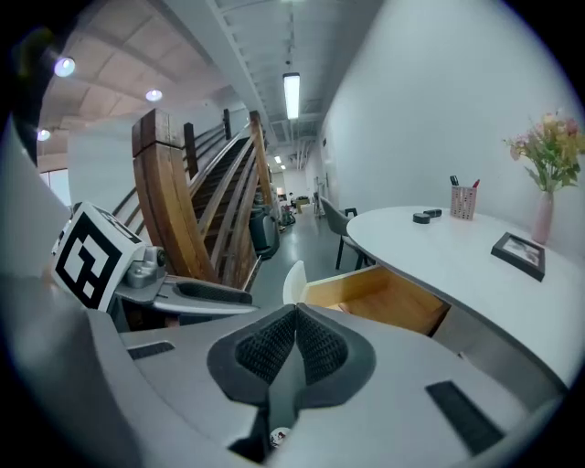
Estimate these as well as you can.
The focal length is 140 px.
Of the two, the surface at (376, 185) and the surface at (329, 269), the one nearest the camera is the surface at (376, 185).
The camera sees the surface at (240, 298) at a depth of 6.7 inches.
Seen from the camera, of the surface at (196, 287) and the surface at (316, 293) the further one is the surface at (316, 293).
